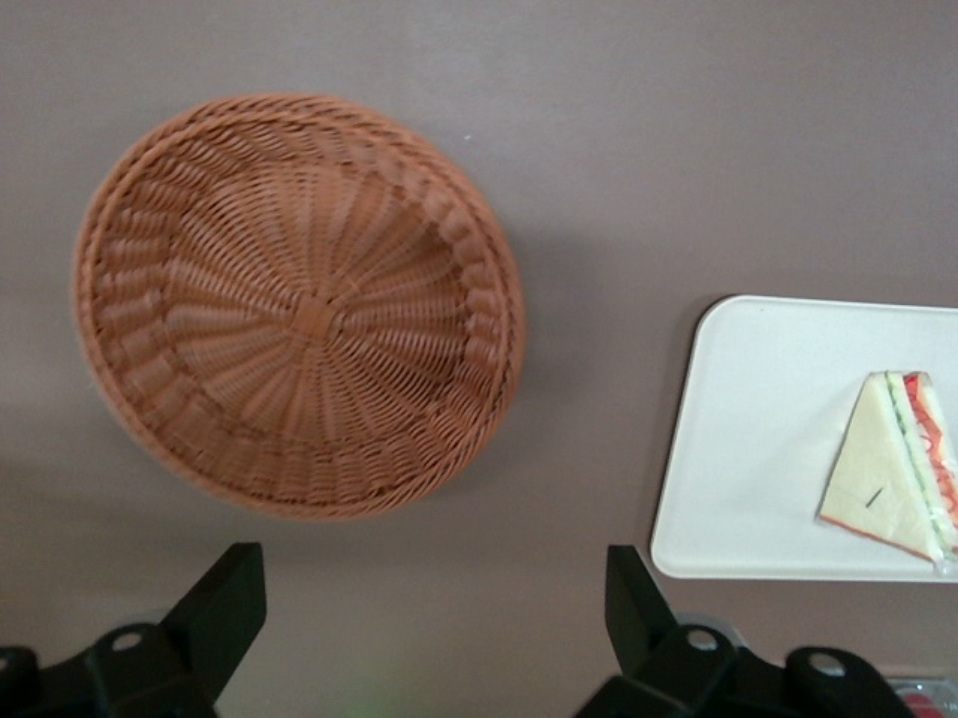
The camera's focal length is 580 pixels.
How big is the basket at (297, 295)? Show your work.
True span ≈ 28.6 cm
Opposite edges: (75, 306), (521, 306)
Span in pixels = 521 − 75 = 446 px
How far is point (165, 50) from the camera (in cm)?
36.8
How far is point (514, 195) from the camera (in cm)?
41.1
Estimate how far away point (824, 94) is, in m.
0.399
